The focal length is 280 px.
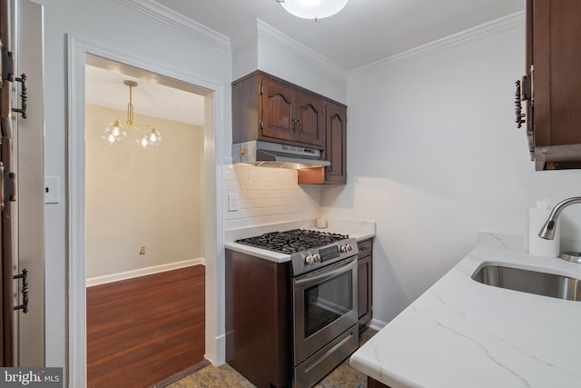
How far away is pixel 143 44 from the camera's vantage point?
178 cm

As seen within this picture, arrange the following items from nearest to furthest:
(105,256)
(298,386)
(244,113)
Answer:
(298,386)
(244,113)
(105,256)

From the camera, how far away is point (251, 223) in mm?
2412

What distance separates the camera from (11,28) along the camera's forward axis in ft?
2.90

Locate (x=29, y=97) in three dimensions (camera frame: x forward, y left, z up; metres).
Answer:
(0.95, 0.89, 0.33)

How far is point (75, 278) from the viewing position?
1497mm

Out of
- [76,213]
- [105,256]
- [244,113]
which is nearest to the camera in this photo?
[76,213]

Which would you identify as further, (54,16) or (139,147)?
(139,147)

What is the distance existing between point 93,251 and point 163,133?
6.56 ft

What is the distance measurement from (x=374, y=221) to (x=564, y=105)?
2.17m

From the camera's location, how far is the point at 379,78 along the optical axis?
2635 millimetres

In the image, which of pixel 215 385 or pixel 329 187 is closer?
pixel 215 385

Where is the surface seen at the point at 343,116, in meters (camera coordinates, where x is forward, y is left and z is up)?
(2.82, -0.54, 0.79)

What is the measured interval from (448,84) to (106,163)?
423 cm

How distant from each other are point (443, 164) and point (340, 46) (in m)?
1.30

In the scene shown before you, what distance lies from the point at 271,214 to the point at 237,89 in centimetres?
113

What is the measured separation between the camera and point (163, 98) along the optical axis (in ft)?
11.5

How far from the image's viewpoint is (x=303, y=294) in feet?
6.03

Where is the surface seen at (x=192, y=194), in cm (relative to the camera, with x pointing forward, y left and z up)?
(487, 173, -2)

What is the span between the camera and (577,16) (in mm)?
565

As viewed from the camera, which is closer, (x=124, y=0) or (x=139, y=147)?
(x=124, y=0)

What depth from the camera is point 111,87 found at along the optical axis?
124 inches

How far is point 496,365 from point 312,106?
2182 mm
